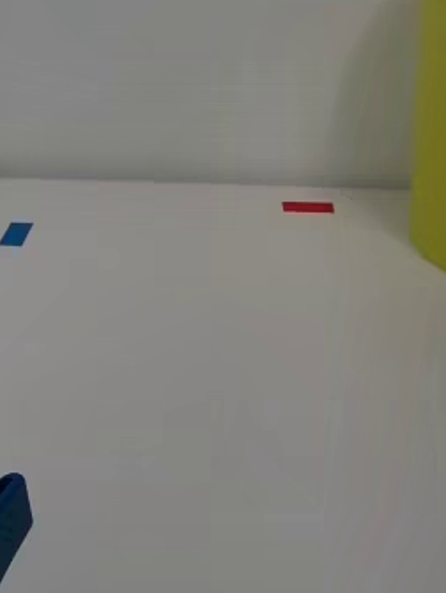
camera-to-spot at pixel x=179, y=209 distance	60.6cm.
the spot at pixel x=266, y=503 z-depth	34.5cm.
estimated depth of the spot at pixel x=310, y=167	64.3cm.
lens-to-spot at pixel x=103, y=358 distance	43.8cm.
